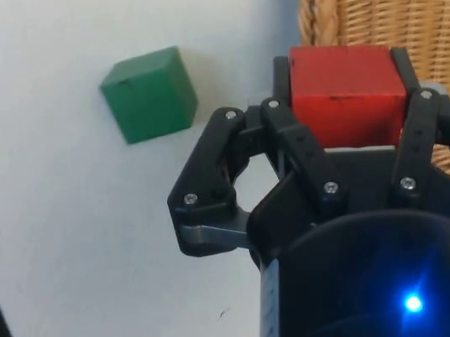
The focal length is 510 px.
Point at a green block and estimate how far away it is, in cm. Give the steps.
Position in the image: (148, 91)
Opposite edges: (111, 109), (191, 82)
Span in pixels = √((191 − 111)² + (109 − 82)²) = 84 px
Physical span ≈ 6.4 cm
Depth = focal length × physical span ÷ span in pixels = 510 × 6.4 ÷ 84 = 38.9 cm
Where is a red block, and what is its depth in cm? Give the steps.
Position in the image: (357, 95)
Opposite edges: (291, 97), (406, 96)
Span in pixels = √((406 − 291)² + (97 − 96)²) = 115 px
Physical span ≈ 4.1 cm
Depth = focal length × physical span ÷ span in pixels = 510 × 4.1 ÷ 115 = 18.2 cm
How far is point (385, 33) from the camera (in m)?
0.377
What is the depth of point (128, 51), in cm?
39.2
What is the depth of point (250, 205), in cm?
46.4
